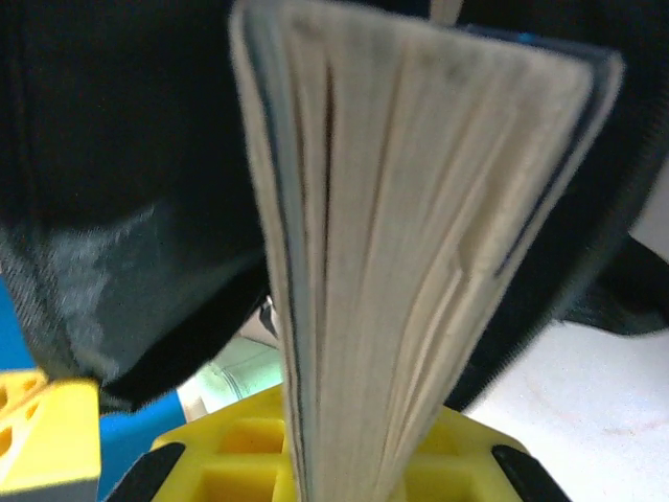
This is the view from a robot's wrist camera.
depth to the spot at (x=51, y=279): 0.111 m
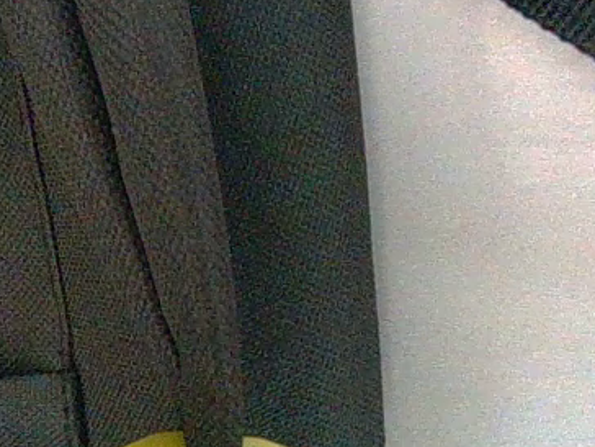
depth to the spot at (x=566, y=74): 0.110 m
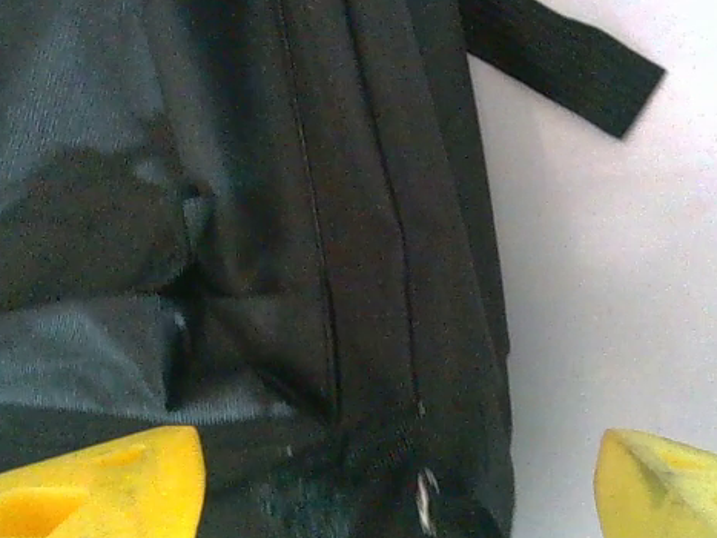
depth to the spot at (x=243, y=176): 0.179 m
